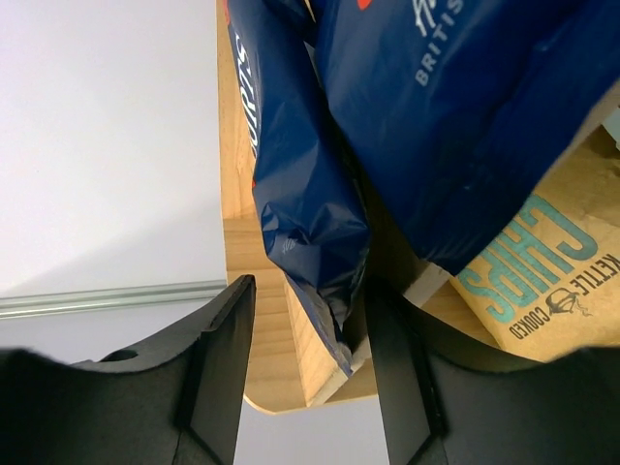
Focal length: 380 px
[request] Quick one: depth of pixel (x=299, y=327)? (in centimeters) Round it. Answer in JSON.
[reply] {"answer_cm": 30}
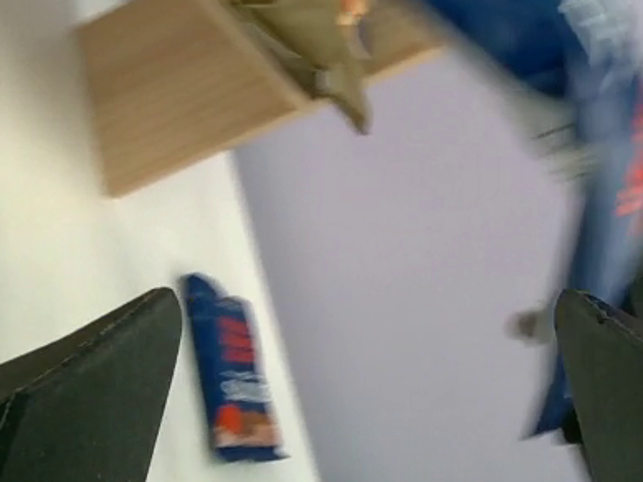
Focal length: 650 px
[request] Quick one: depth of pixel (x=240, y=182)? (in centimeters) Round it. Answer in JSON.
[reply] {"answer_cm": 106}
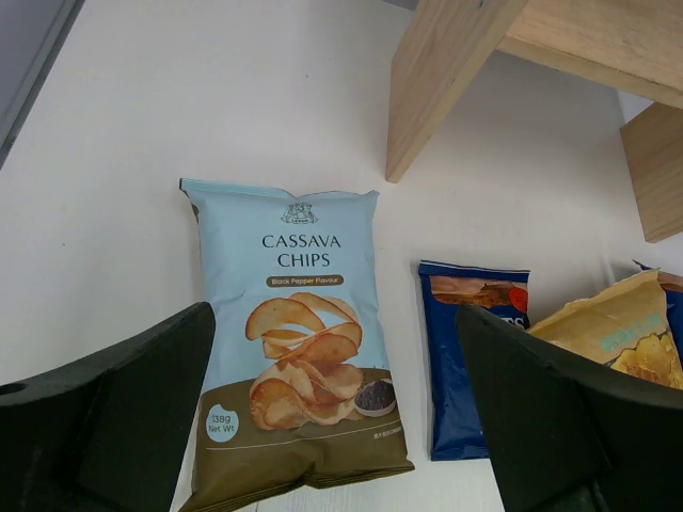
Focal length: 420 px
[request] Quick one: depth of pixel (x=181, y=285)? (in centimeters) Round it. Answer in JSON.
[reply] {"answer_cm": 39}
